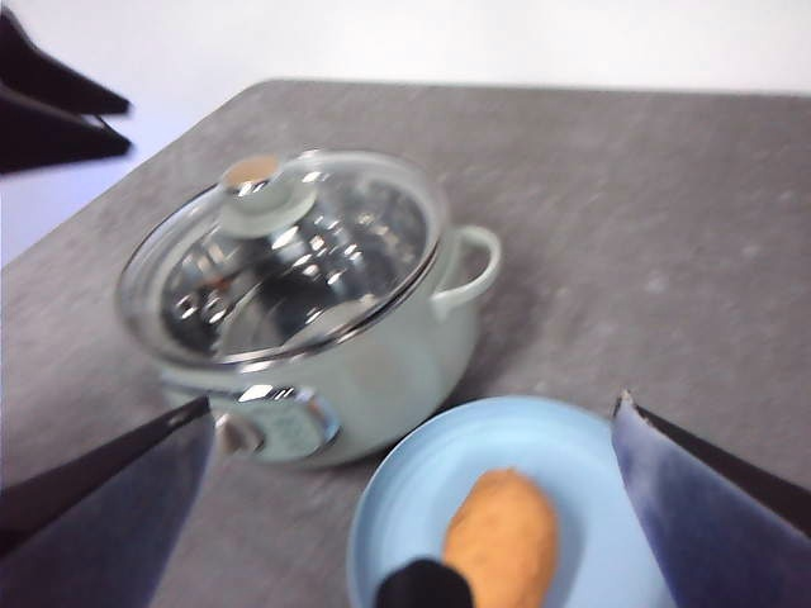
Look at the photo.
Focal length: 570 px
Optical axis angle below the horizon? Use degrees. 43
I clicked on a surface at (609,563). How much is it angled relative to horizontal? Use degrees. 3
